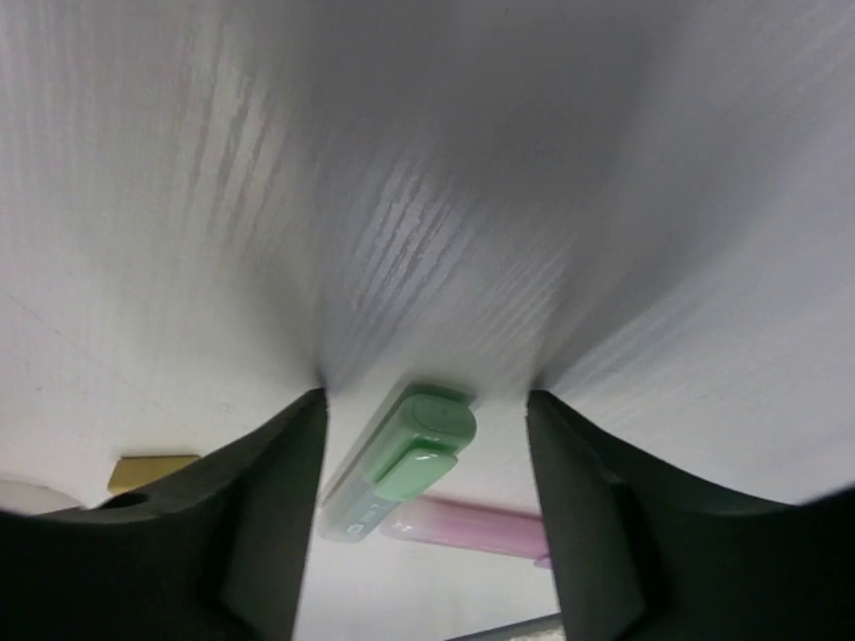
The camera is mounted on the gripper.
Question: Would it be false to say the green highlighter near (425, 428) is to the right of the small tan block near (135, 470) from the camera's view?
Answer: no

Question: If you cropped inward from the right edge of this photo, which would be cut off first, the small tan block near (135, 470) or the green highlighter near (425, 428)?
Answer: the green highlighter

